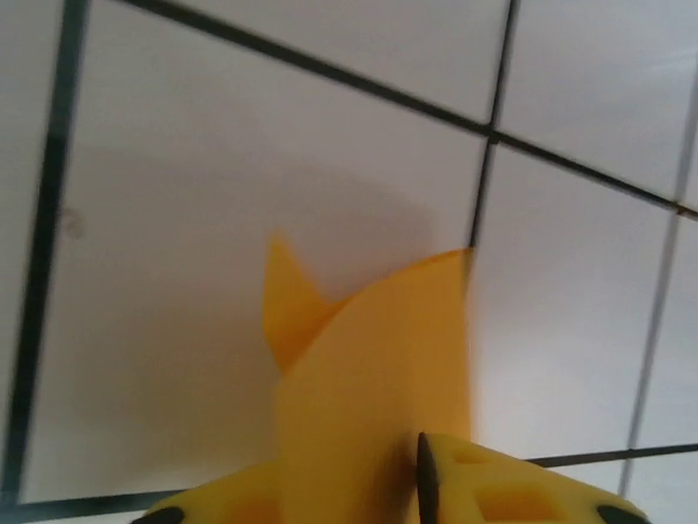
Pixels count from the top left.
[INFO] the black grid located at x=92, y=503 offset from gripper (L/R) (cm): 6.0 left
